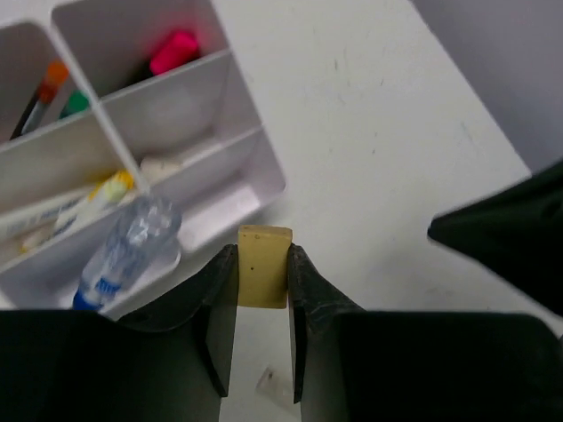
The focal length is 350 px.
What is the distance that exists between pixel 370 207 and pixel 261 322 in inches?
6.46

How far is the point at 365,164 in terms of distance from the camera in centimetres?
38.1

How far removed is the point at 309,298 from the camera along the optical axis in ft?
0.29

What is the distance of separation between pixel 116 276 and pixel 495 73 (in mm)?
519

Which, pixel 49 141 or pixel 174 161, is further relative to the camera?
pixel 174 161

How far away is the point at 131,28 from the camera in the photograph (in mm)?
226

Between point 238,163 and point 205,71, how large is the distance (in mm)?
92

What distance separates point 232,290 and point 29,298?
16.7 centimetres

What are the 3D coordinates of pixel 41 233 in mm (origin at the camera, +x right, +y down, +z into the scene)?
(-168, 16, 239)

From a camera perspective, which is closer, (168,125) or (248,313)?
(168,125)

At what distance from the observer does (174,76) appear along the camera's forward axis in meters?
0.22

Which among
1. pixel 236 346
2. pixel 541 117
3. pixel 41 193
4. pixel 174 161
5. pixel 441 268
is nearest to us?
pixel 41 193

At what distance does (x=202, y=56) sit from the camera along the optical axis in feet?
0.89

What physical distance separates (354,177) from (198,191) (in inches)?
6.47

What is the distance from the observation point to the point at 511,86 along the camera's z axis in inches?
18.25

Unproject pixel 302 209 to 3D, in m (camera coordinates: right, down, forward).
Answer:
(0.021, -0.002, 0.347)

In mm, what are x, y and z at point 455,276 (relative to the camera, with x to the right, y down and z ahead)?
(191, 72, 382)

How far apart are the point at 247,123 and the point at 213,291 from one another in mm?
199

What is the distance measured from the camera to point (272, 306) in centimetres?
14.3

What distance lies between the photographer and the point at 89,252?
0.25 metres

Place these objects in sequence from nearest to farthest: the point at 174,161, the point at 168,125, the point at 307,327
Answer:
the point at 307,327
the point at 168,125
the point at 174,161

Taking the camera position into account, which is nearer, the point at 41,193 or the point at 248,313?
the point at 41,193

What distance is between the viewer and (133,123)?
0.24 m
